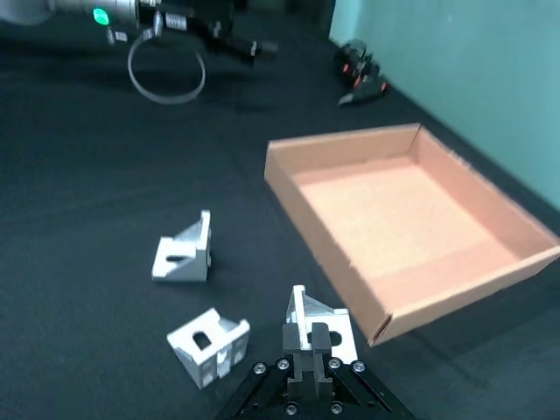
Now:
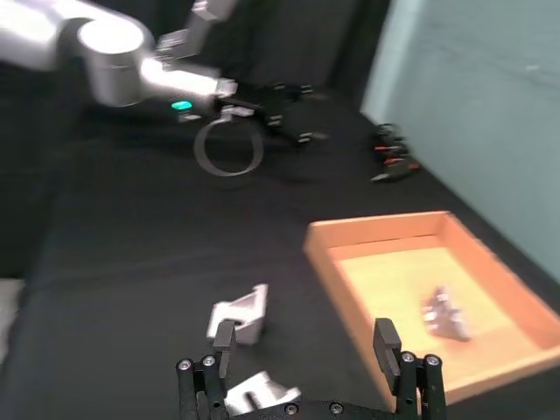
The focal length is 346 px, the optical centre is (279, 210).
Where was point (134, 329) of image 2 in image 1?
[59, 278]
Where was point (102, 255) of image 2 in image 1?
[20, 200]
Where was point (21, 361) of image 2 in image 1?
out of view
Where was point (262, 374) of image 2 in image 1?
[212, 311]
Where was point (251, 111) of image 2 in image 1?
[183, 19]
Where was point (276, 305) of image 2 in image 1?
[228, 239]
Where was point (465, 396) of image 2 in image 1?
[441, 314]
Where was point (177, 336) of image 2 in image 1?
[112, 281]
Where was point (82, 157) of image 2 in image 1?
out of view
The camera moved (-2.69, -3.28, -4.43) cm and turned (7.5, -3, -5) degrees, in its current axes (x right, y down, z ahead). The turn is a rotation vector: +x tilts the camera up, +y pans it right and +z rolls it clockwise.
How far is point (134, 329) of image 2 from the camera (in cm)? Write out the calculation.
Same point in image 1: (59, 278)
Lens distortion: small
Corrected for the turn = (59, 278) rotated by (-7.5, 3, 5) degrees = (70, 305)
Shift in x = 70 - 134 = -64 px
Pixels from centre = 70 - 279 = -209 px
Depth = (focal length × move right - pixels from centre × move ahead) / shift = (346 × (-2.69) - (-209) × (-4.43)) / (-64) = (-930.74 - 925.87) / (-64) = -1856.61 / (-64) = 29.0 cm
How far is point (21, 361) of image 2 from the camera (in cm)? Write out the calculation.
Same point in image 1: out of view, so can't triangulate
Depth by eye ≈ 25.4 cm
